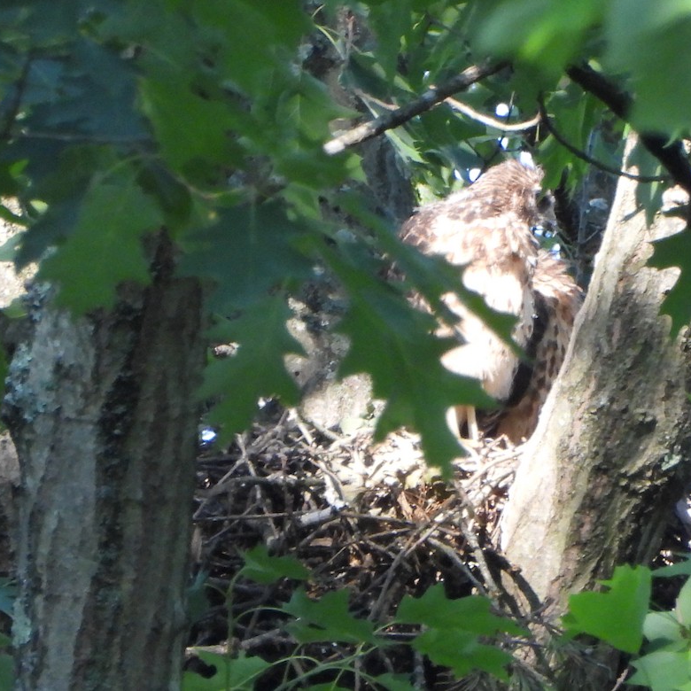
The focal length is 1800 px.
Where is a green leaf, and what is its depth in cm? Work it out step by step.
Position in the image: (400, 357)
Endpoints: (339, 249), (456, 455)
Size in the image = √((456 − 339)² + (455 − 249)²) = 237 px
Physical size ≈ 17.8 cm
Distance from the camera = focal length × physical size ÷ size in the image = 1800 × 17.8 ÷ 237 = 135.2 cm
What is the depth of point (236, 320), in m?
1.329
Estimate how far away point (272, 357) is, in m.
1.316
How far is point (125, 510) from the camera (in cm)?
170.3
